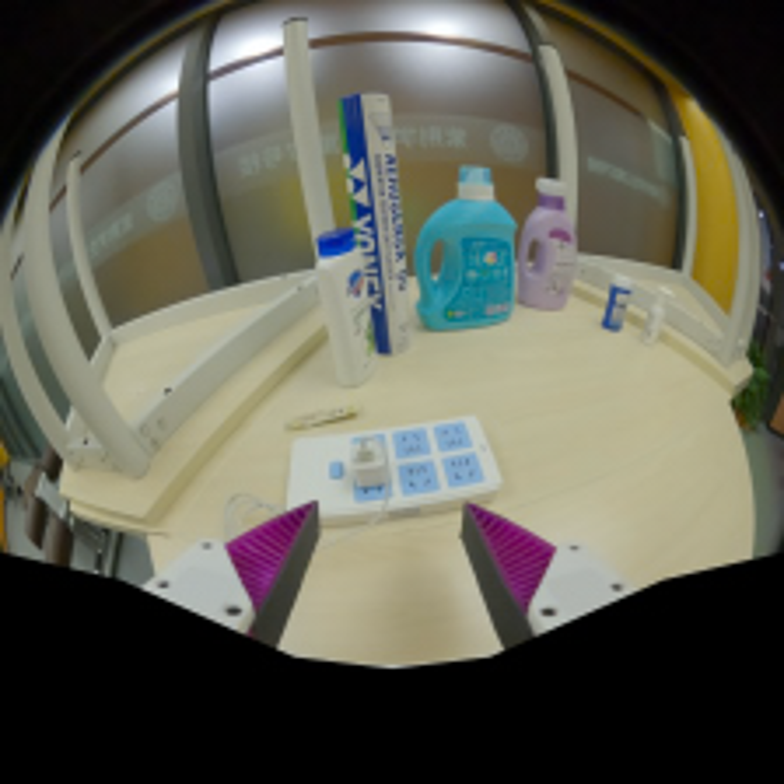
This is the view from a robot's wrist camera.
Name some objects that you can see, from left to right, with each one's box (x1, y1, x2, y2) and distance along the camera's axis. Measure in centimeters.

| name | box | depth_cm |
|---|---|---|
| white power strip | [287, 416, 500, 522] | 28.6 |
| beige utility knife | [287, 406, 360, 430] | 37.8 |
| small white bottle | [318, 228, 378, 388] | 34.2 |
| white bottle blue cap | [318, 228, 357, 259] | 30.9 |
| white charger plug | [350, 438, 388, 486] | 25.4 |
| blue detergent bottle | [413, 164, 518, 329] | 46.9 |
| white bottle blue cap | [458, 164, 494, 200] | 37.7 |
| purple detergent bottle | [518, 178, 578, 312] | 48.4 |
| small blue bottle | [602, 273, 634, 332] | 43.4 |

